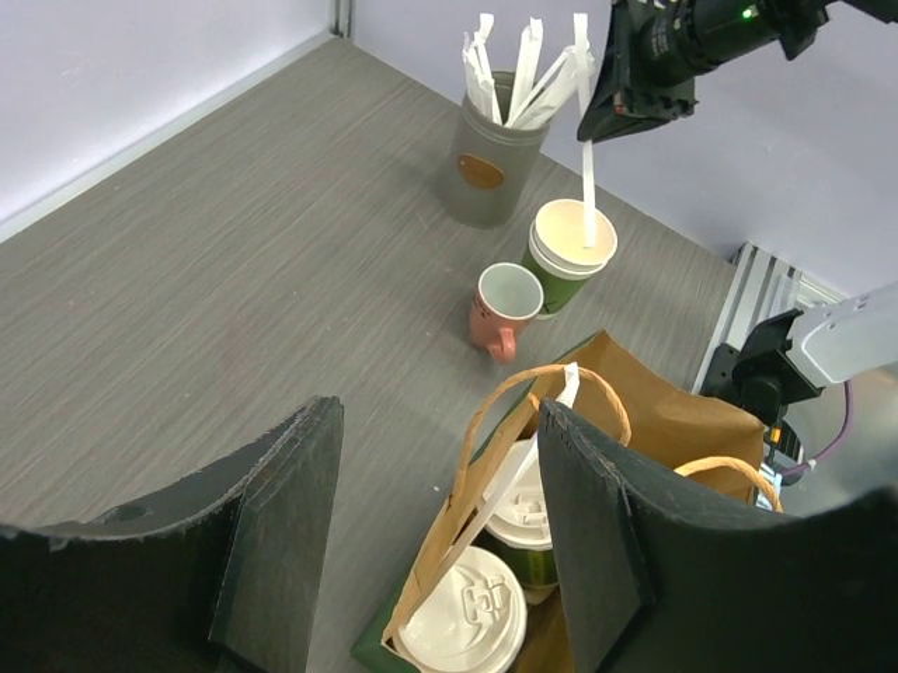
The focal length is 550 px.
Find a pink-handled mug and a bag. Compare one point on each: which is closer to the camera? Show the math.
Pink-handled mug: at (507, 304), depth ≈ 56.9 cm
Bag: at (678, 428), depth ≈ 33.3 cm
Compare the depths: 33.3 < 56.9
Closer: bag
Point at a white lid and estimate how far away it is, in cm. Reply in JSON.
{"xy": [469, 630], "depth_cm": 34.4}
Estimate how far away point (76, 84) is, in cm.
58.2
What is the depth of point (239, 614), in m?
0.074
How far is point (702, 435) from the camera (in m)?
0.329
